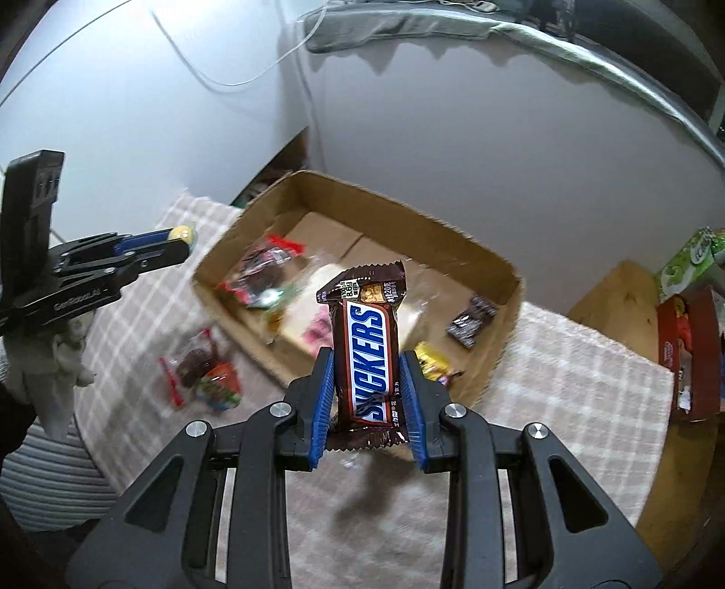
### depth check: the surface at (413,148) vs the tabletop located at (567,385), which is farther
The surface at (413,148).

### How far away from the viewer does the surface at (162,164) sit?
About 14.1 inches.

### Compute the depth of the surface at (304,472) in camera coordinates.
About 7.8 inches.

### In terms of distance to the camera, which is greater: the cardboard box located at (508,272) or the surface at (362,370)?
The cardboard box located at (508,272).

